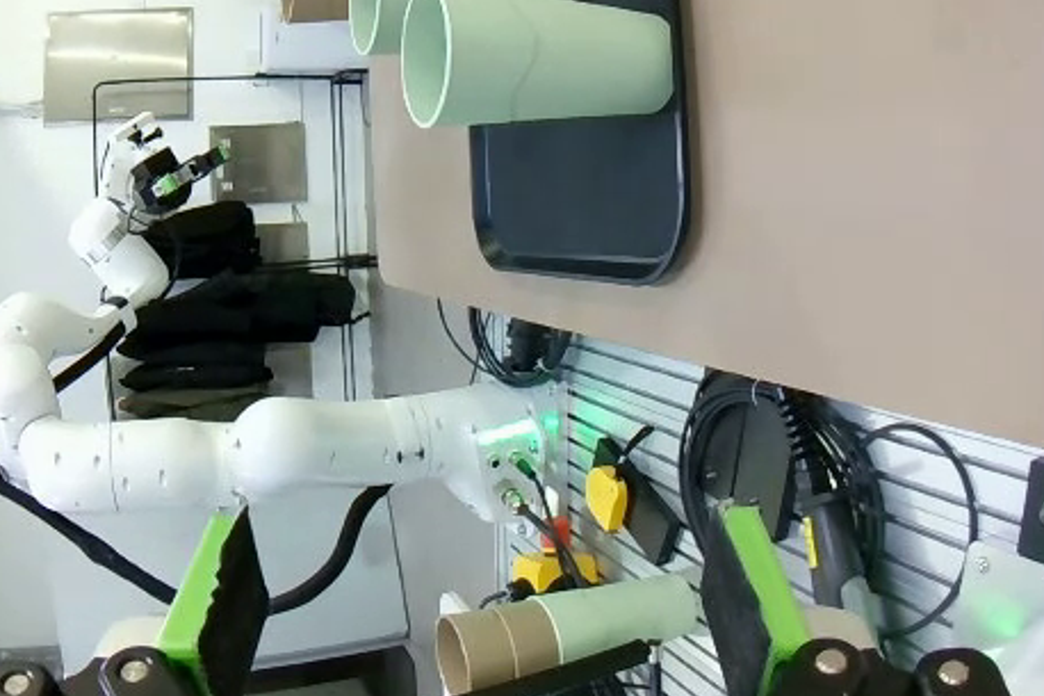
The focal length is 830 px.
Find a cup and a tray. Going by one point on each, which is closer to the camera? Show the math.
Cup: pixel (491, 55), depth: about 44.0 cm
Tray: pixel (577, 195), depth: about 63.4 cm
Comparison: 44.0 < 63.4
Closer to the camera: cup
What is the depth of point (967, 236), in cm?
31.0
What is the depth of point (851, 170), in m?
0.37
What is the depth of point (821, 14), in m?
0.38
